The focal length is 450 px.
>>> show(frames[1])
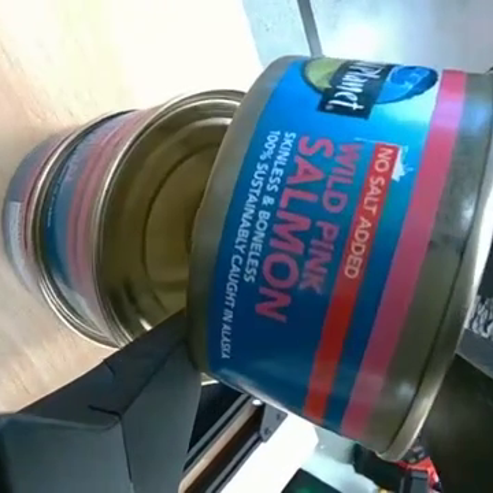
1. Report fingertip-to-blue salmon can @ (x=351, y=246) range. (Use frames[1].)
4.2 centimeters
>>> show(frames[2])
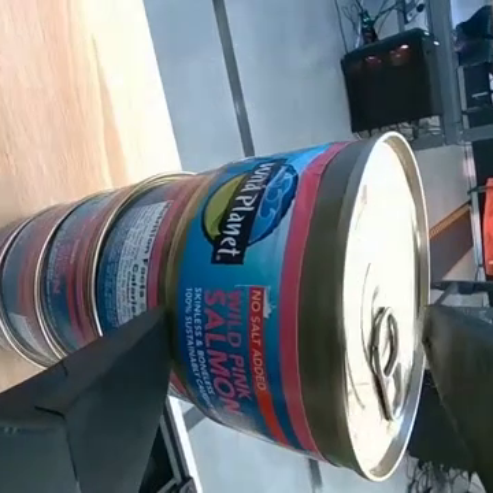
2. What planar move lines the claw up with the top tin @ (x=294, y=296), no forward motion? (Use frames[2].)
left by 0.4 centimeters, up by 1.3 centimeters
